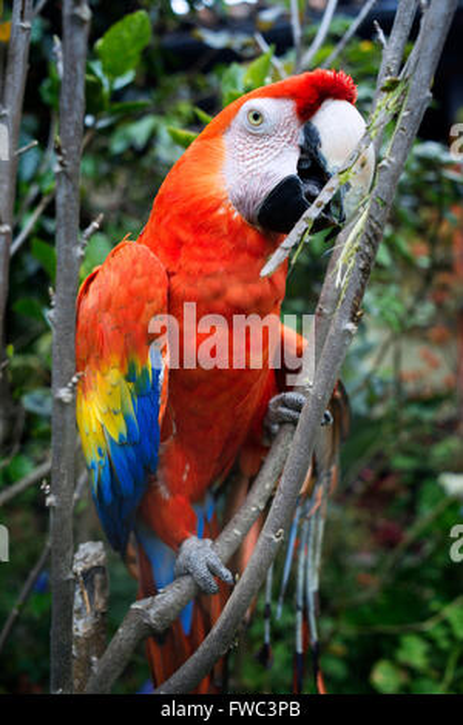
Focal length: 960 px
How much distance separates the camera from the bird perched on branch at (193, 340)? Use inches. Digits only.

28.6

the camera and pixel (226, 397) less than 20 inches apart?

no

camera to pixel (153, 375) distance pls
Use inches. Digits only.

28.1

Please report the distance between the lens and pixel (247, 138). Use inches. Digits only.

27.5

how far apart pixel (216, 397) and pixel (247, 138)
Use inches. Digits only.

7.9

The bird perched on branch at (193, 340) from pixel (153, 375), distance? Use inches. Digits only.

1.6

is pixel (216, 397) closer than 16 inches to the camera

no

